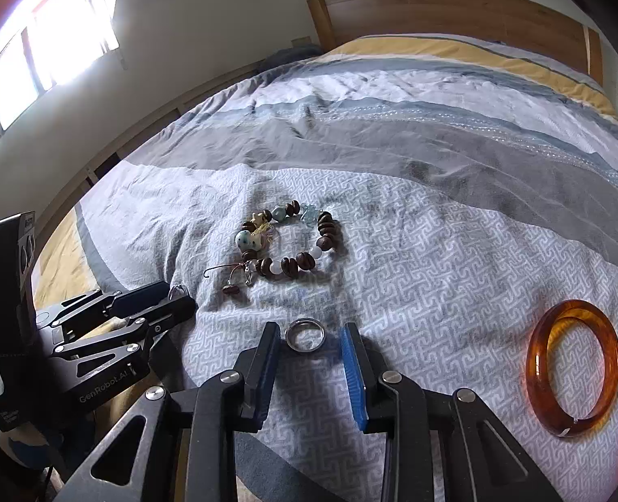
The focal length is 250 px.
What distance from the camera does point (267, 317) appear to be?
0.128 metres

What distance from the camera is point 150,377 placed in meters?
0.120

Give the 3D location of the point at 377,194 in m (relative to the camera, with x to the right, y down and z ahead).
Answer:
(0.047, -0.040, 0.167)

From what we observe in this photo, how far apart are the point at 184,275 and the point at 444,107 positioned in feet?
1.284

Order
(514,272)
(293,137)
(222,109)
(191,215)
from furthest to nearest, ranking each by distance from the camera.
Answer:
(222,109) > (293,137) > (191,215) > (514,272)

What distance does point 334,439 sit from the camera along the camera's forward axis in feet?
0.260

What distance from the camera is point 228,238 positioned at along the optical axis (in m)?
0.177

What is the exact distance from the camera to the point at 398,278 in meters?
0.124

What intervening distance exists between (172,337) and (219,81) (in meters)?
1.732

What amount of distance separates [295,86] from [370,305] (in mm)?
680

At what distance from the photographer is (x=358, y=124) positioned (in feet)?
0.896

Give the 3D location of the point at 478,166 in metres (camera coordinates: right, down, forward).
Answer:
(0.140, -0.073, 0.165)

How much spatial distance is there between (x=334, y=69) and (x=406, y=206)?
83.6cm

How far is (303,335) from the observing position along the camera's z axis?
11.6 centimetres

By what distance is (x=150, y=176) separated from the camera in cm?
37.2

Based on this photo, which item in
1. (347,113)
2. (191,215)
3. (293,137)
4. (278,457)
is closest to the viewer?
(278,457)

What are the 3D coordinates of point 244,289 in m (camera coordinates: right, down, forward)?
(-0.038, 0.023, 0.145)

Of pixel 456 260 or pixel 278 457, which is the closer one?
pixel 278 457

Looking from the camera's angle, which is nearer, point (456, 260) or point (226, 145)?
point (456, 260)

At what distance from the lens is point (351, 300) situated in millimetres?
123

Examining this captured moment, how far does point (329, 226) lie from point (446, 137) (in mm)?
176

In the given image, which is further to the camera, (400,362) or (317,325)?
(317,325)

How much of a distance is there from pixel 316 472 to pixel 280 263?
0.114 meters
